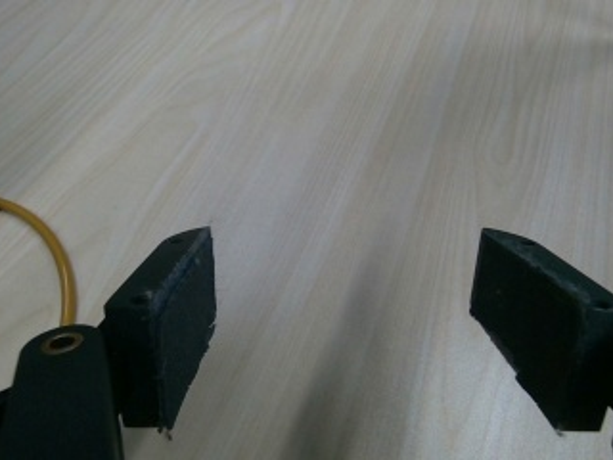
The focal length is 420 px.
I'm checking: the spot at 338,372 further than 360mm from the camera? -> No.
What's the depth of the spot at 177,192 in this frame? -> I'd say 208mm.
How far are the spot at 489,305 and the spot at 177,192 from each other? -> About 157mm apart.
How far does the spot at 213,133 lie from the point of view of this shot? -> Somewhere near 228mm.
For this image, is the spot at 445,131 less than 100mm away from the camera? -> No.
